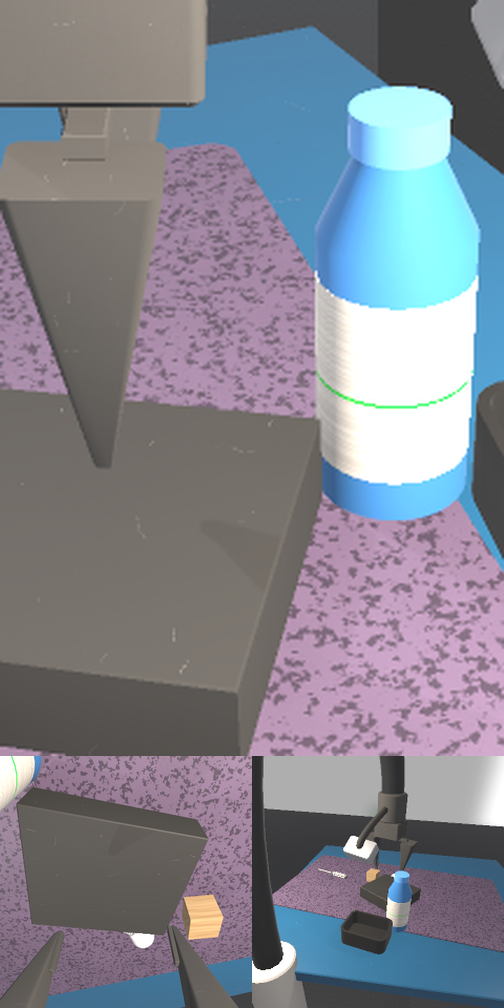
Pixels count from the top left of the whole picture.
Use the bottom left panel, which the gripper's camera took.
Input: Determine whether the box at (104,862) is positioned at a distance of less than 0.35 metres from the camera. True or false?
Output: true
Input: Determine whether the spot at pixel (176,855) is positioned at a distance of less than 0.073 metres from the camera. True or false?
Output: false
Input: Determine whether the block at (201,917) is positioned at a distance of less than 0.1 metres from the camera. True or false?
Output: false
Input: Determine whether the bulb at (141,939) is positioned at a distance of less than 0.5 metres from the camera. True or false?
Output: true
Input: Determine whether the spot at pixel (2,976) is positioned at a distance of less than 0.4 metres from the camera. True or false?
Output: true
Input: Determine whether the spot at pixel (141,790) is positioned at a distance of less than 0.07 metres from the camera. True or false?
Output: false
